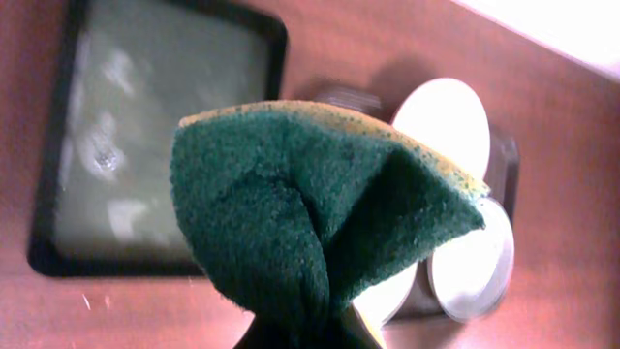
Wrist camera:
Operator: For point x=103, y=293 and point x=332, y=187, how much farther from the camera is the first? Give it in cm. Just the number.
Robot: 22.5
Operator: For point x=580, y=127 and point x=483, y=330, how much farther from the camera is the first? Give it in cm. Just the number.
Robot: 11.0
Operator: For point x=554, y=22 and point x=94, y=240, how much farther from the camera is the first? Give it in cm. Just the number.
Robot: 23.3
